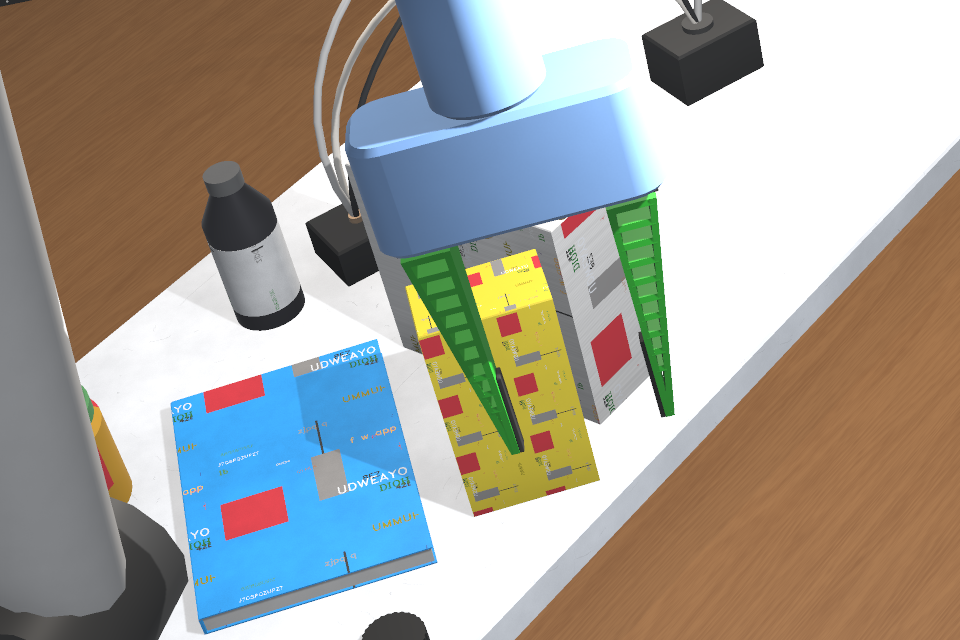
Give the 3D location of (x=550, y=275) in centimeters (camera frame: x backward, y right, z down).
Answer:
(-147.9, 4.8, -3.1)

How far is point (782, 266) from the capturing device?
1.649 metres

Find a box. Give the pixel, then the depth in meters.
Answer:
[529,384], 1.447 meters

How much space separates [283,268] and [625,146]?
2.661 ft

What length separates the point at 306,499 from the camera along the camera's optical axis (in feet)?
5.052

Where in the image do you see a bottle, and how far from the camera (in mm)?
(249, 250), 1686 mm

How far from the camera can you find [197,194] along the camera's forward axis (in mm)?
3624

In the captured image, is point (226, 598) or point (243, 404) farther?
point (243, 404)

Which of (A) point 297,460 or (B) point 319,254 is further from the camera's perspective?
(B) point 319,254

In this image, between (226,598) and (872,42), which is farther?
(872,42)

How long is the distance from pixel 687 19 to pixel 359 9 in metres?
2.201

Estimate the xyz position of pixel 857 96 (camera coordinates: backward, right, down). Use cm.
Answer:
(-180.2, 31.6, -18.7)

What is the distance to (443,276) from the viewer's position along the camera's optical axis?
0.979 m

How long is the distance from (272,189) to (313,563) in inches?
84.45

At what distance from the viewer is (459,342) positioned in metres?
1.003

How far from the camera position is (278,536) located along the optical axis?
1.516 metres

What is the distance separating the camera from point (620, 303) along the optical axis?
1530 mm

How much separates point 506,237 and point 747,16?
0.460 meters

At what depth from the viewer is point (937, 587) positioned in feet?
8.460
